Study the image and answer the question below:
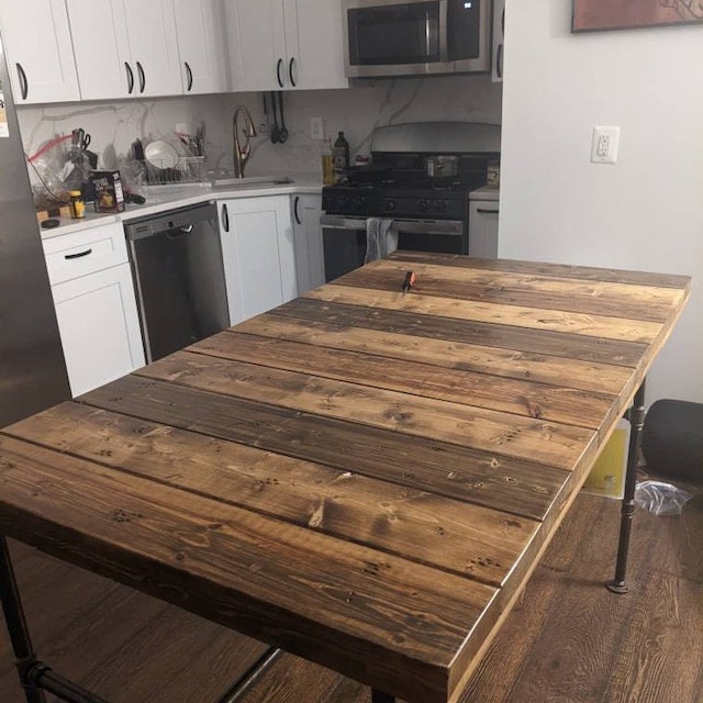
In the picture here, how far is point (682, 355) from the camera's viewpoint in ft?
9.11

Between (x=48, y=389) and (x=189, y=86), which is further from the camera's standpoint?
(x=189, y=86)

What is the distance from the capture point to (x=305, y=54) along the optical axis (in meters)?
3.93

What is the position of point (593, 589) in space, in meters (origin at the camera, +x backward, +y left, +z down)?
(-2.13, -0.69, 0.68)

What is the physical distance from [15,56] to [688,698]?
3222mm

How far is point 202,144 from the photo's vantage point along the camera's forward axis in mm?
4434

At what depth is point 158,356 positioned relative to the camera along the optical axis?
12.1ft

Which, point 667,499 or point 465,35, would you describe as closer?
point 667,499

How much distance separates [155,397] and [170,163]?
3073mm

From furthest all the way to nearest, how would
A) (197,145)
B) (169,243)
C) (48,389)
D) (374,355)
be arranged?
1. (197,145)
2. (169,243)
3. (48,389)
4. (374,355)

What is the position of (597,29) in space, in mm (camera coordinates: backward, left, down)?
(-2547, -839, -1102)

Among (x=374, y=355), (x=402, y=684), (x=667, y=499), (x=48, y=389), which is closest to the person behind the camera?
(x=402, y=684)

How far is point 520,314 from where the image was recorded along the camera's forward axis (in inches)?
69.4

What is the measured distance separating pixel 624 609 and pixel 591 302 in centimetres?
87

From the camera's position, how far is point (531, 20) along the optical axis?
2646 mm

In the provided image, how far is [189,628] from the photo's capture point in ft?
6.72

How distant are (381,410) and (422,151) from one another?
3148 mm

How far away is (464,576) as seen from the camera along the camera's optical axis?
858mm

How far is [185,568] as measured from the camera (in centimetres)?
90

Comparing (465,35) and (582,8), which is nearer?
(582,8)

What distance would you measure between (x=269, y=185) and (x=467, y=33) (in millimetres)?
1320

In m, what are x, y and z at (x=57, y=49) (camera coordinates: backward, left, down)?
(-3.22, 1.27, -1.30)

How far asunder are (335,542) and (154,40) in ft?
11.3
